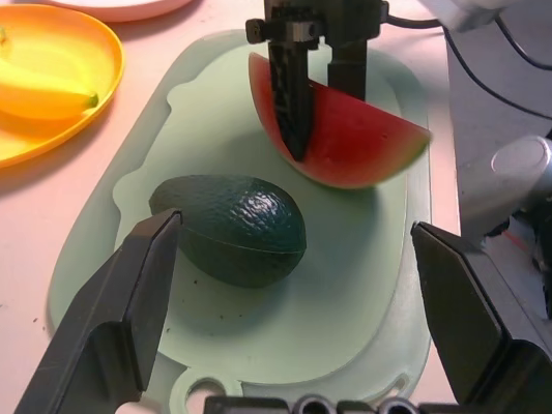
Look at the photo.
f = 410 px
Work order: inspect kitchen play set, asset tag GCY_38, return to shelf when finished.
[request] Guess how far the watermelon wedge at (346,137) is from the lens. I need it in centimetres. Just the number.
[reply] 23
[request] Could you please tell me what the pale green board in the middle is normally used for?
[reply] It is normally used as a surface for cutting food.
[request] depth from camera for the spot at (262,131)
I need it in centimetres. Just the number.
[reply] 31
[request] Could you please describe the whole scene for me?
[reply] A pink table holds a pale green board with a dark green avocado-like item on it, while a black gripper holds a red watermelon wedge above the board. An orange-yellow plate with a yellow banana-like item sits at the left. Black gripper fingers frame the lower part of the view, and cables and grey equipment are visible at the right.
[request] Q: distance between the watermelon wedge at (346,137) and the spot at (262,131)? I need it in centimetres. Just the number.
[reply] 9
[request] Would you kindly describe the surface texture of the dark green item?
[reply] Bumpy and glossy
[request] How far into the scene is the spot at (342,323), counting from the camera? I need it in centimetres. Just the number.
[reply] 22
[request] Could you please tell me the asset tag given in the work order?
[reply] GCY_38
